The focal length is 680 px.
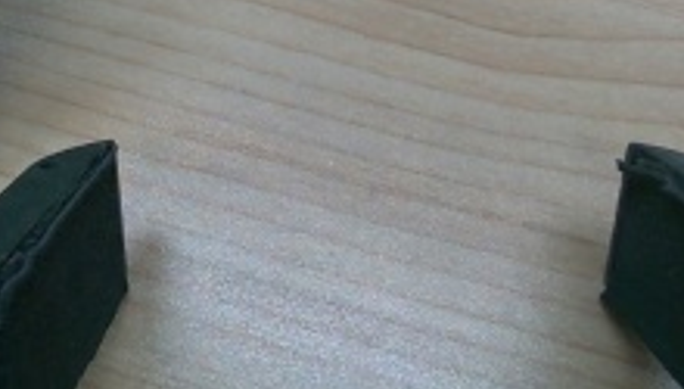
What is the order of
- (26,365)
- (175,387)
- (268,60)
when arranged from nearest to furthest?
(26,365) → (175,387) → (268,60)

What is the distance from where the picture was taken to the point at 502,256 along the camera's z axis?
0.355ft

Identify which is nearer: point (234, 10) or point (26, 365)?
point (26, 365)

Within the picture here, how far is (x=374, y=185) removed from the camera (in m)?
0.112

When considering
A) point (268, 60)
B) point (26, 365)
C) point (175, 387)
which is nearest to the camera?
point (26, 365)

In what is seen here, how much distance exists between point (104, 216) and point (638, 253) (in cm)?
6.5

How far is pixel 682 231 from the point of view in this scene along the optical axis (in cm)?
7.7

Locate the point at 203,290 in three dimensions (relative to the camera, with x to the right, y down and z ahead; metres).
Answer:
(-0.021, 0.015, 0.104)

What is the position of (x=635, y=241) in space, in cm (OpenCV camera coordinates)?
(3.6, 0.6, 8.5)

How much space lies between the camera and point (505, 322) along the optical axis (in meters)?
0.104

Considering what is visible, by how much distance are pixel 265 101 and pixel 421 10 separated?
35mm

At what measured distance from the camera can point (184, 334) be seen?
101mm

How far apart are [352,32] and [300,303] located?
51 millimetres

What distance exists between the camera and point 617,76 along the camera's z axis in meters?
0.123

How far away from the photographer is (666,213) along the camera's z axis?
79 mm

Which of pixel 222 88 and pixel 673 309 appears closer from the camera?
pixel 673 309

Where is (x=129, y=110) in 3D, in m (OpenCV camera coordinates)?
(-0.037, -0.015, 0.116)

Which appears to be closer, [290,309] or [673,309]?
[673,309]

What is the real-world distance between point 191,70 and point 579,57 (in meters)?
0.071

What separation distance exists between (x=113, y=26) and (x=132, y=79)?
0.013 meters

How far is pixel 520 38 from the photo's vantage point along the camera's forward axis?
125 mm

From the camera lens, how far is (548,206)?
0.112 m
